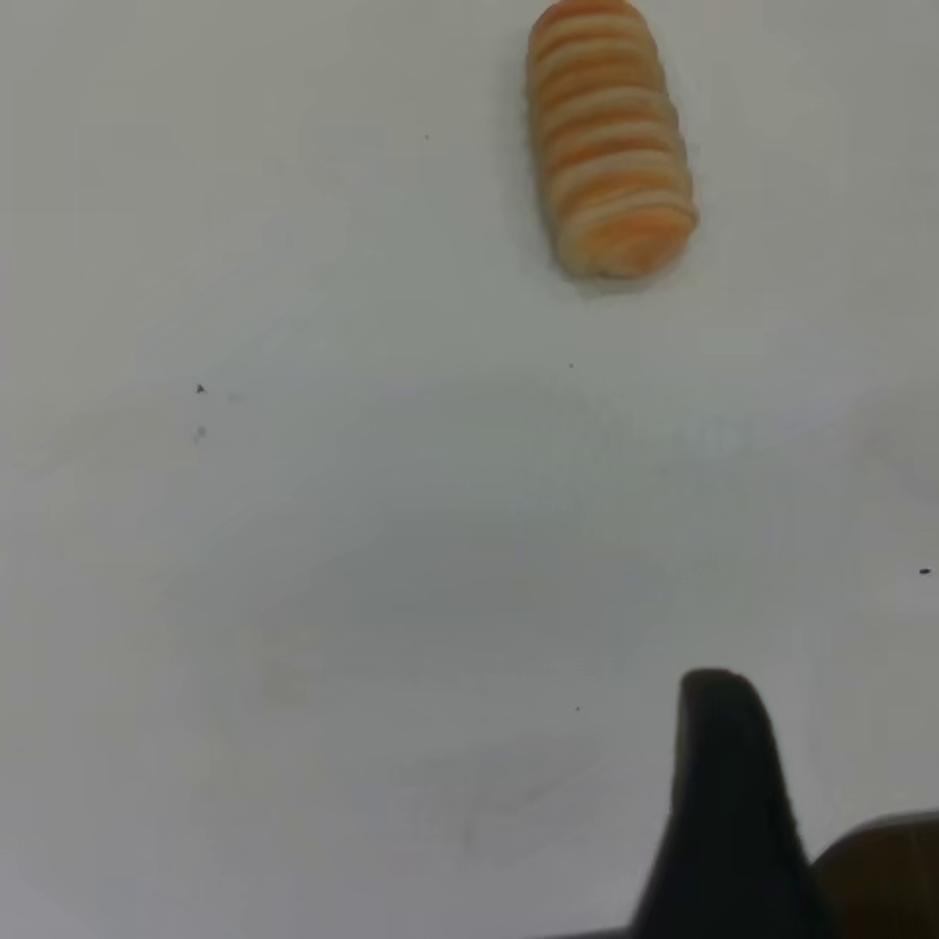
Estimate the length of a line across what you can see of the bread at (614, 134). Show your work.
True size ≈ 6.2 cm
Opposite edges: (536, 152), (676, 121)
Size in the image = √((676 − 536)² + (152 − 121)²) = 143 px
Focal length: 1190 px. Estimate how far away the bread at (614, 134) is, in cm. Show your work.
Depth = focal length × true size / size in the image = 1190 × 6.2 / 143 = 51.6 cm
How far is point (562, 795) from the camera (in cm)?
42.5
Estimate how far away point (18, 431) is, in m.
0.488
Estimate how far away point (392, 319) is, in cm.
51.4
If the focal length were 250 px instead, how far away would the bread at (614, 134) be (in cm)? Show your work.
Depth = focal length × true size / size in the image = 250 × 6.2 / 143 = 10.8 cm
